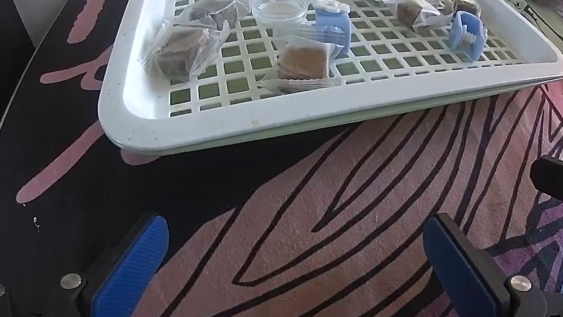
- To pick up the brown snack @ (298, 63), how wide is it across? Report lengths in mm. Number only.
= 24
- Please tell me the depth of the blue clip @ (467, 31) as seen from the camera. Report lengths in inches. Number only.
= 7.7
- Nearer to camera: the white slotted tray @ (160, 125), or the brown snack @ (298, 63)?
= white slotted tray
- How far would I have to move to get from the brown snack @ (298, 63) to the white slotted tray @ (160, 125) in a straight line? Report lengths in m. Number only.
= 0.070
